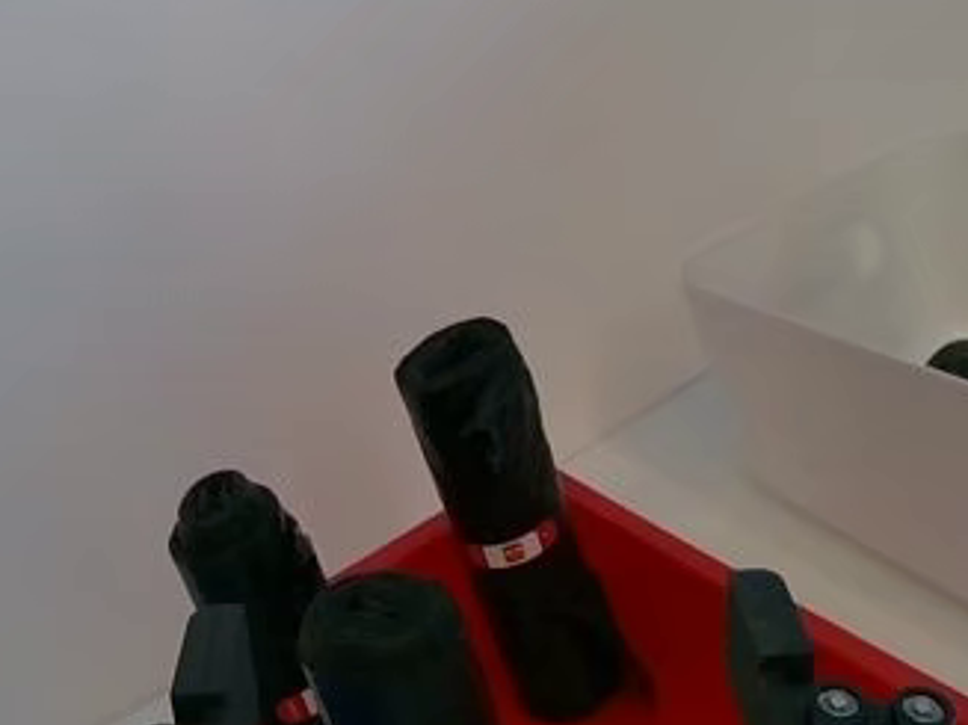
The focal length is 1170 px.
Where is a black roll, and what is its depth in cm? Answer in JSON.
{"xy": [466, 380], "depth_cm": 39.5}
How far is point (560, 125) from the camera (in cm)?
59.3
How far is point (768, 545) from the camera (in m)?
0.52
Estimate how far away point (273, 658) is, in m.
0.37
